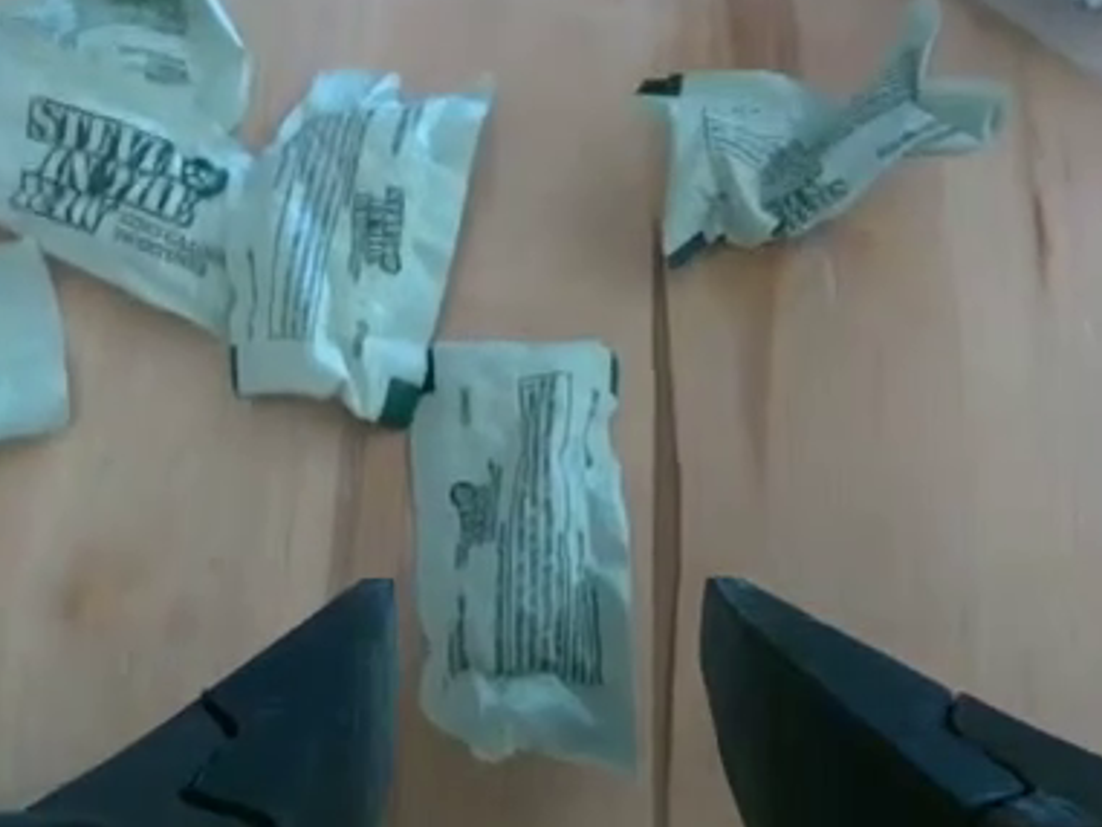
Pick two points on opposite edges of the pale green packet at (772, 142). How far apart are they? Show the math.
Actual span ≈ 3.9 cm
Edge pixels: (668, 178), (950, 81)
Span in the image = sqrt((950 - 668)^2 + (178 - 81)^2) = 298 px
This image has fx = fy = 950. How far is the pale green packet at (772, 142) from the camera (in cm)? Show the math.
Depth = focal length * actual span / span in the image = 950 * 3.9 / 298 = 12.4 cm
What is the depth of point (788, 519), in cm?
12.5
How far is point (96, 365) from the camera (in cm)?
13.8
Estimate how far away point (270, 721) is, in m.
0.070
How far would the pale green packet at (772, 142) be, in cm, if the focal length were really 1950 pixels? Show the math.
Depth = focal length * actual span / span in the image = 1950 * 3.9 / 298 = 25.5 cm
